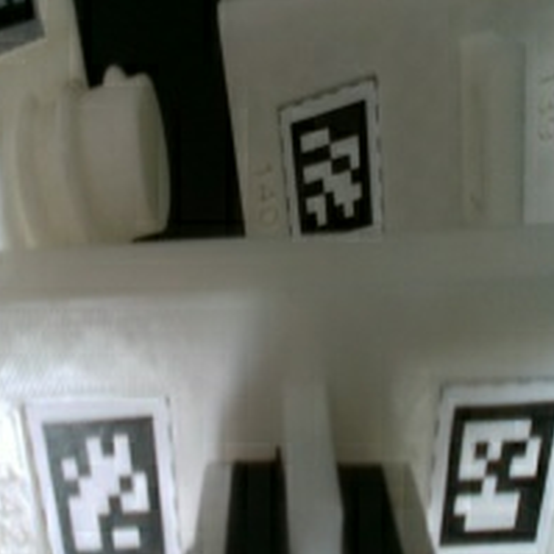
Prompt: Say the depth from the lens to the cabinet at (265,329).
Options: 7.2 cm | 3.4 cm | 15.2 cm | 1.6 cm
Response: 7.2 cm

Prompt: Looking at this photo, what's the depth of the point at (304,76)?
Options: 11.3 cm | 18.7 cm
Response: 11.3 cm

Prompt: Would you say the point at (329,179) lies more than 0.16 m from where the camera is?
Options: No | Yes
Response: No

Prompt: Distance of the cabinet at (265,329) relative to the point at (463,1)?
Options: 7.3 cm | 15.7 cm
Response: 7.3 cm

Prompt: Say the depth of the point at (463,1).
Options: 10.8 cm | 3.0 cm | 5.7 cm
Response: 10.8 cm

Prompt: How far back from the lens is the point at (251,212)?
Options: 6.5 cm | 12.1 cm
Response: 12.1 cm

